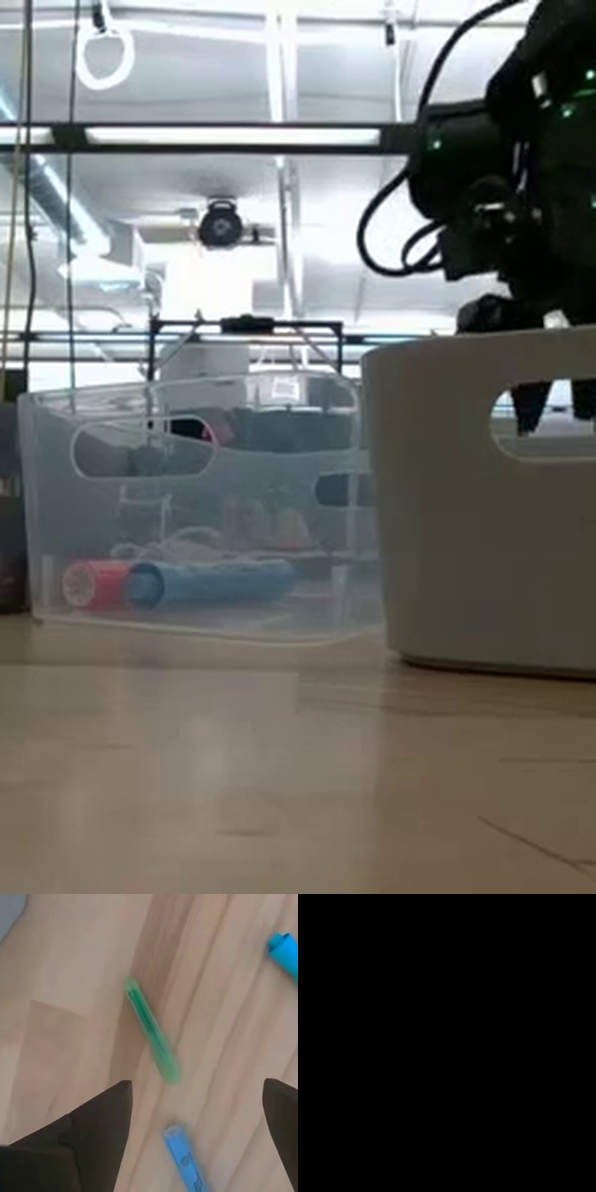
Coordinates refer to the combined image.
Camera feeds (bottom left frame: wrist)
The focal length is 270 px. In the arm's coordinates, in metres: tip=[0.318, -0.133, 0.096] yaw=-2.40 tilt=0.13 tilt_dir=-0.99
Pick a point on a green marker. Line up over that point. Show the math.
Green marker: at (152, 1043)
Where the gripper would land: (184, 1037)
Offset right in the picture ~ -0.025 m
Offset up in the picture ~ -0.003 m
Picture right, in the arm's axes = (cos(yaw), sin(yaw)) = (cos(-2.40), sin(-2.40)) = (-0.737, -0.675)
Picture up, in the arm's axes = (-sin(yaw), cos(yaw)) = (0.675, -0.737)
Move = offset right * picture right + offset up * picture up = -0.025 * (-0.737, -0.675) + (-0.003) * (0.675, -0.737) = (0.016, 0.019) m
Target = tip + move = (0.318, -0.133) + (0.016, 0.019) = (0.334, -0.114) m
Length of the move = sqrt(0.016**2 + 0.019**2) = 0.025 m
Lined up before the move (within 0.02 m)? 0.025 >= 0.02, so no
